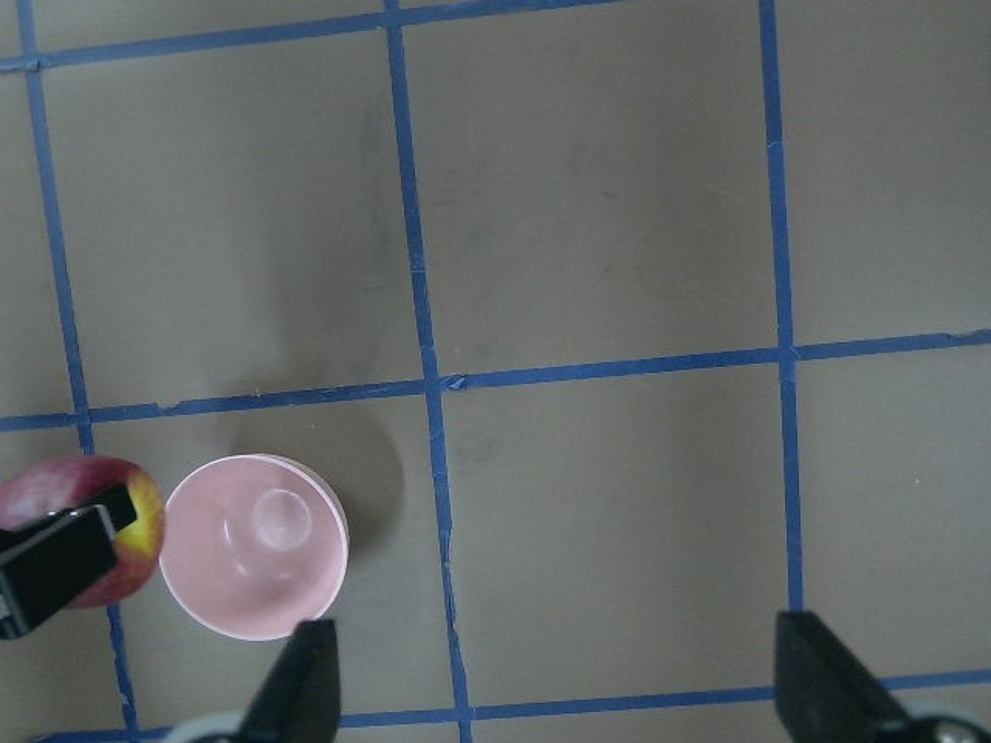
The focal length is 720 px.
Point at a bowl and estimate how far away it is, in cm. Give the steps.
Position in the image: (253, 561)
Opposite edges: (244, 637), (265, 456)
Span in pixels = √((265 − 244)² + (637 − 456)²) = 182 px
Real span ≈ 11.7 cm
Distance from the camera = focal length × real span ÷ span in pixels = 720 × 11.7 ÷ 182 = 46.3 cm
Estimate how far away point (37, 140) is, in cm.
47.2
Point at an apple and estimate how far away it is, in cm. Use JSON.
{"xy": [59, 483], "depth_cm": 35.0}
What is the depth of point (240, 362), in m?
0.486
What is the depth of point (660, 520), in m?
0.488
